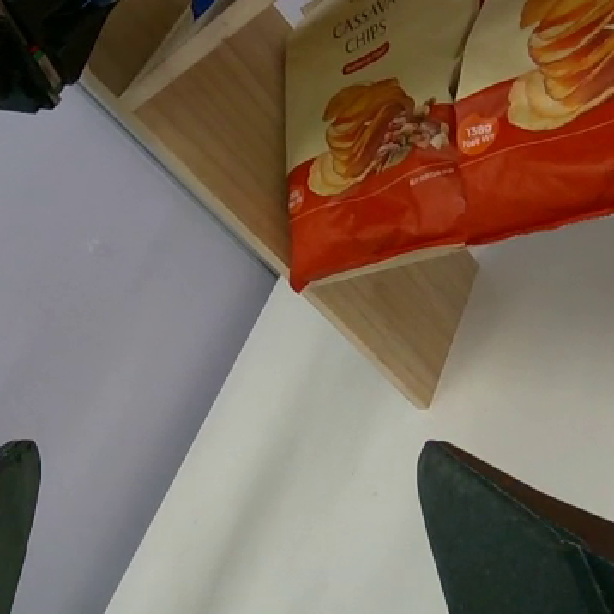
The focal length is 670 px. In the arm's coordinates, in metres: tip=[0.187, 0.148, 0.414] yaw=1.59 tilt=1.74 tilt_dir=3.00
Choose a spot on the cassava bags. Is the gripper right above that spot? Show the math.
Cassava bags: pixel (381, 141)
Going straight down, the gripper lands: right of the picture
Offset right in the picture ≈ 0.044 m, ignoring height (the point only appears left of the landing spot because of the viewpoint)
Offset up in the picture ≈ 0.393 m
Picture right, in the arm's axes = (cos(yaw), sin(yaw)) = (cos(1.59), sin(1.59)) = (-0.019, 1.000)
Picture up, in the arm's axes = (-sin(yaw), cos(yaw)) = (-1.000, -0.019)
Move = offset right · picture right + offset up · picture up = 0.044 · (-0.019, 1.000) + 0.393 · (-1.000, -0.019) = (-0.394, 0.037) m
New position = tip + move = (0.187, 0.148) + (-0.394, 0.037) = (-0.207, 0.185) m
Length of the move = √((-0.394)² + 0.037²) = 0.396 m
Lined up (within 0.02 m)? 0.396 ≥ 0.02, so no
